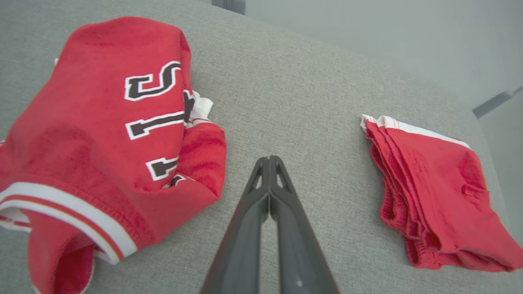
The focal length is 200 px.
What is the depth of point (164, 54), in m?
0.164
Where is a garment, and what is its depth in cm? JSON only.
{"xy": [113, 148], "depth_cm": 12.4}
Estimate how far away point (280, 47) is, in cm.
31.3
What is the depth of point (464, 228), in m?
0.170
